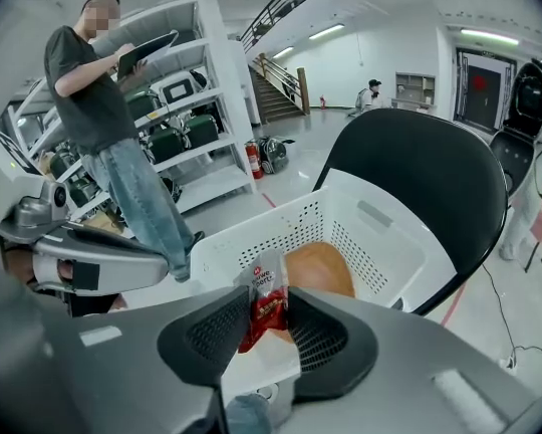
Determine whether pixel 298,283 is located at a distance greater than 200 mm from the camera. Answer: Yep.
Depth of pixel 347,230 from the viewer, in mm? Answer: Roughly 342 mm.
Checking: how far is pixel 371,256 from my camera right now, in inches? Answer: That's 11.4 in.
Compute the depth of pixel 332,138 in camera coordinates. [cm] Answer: Somewhere near 231.6 cm.
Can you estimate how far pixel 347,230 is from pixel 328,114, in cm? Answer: Looks like 466.3 cm.
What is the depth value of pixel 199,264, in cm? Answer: About 25.4 cm.
